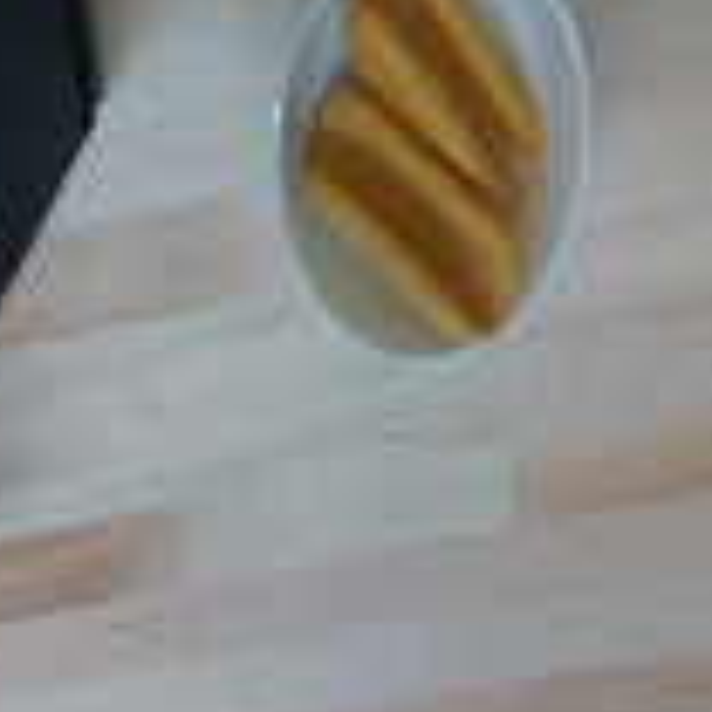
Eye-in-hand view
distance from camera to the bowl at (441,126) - 30 centimeters.
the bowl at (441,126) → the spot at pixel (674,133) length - 11 centimeters.
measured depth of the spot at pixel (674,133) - 34 centimeters.
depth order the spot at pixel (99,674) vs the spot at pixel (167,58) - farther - The spot at pixel (99,674).
